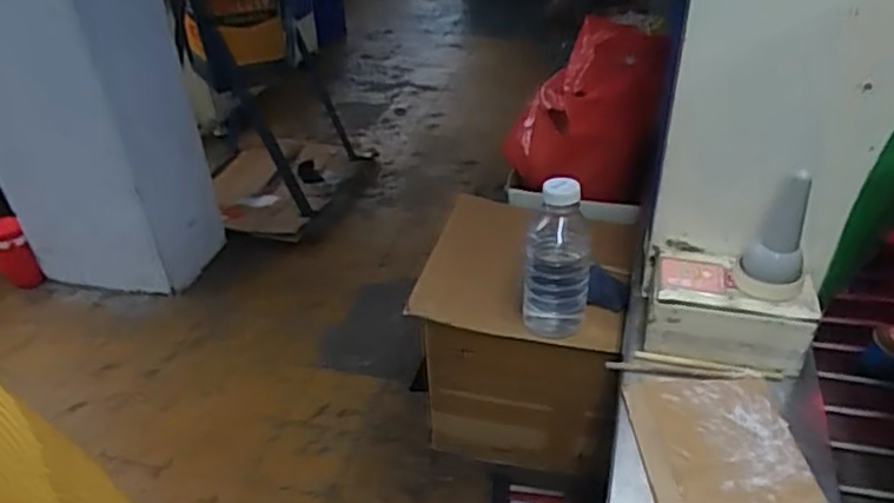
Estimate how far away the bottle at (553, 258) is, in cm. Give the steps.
Endpoints: (562, 177), (553, 339)
Real span ~ 23.0 cm
Span in pixels = sqrt((562 - 553)**2 + (339 - 177)**2) = 162 px
Focal length ~ 720 px
Depth = focal length * real span / span in pixels = 720 * 23.0 / 162 = 102.2 cm
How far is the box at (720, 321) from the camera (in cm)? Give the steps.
Endpoints: (649, 295), (818, 325)
Real span ~ 21.6 cm
Span in pixels = sqrt((818 - 649)**2 + (325 - 295)**2) = 172 px
Depth = focal length * real span / span in pixels = 720 * 21.6 / 172 = 90.4 cm
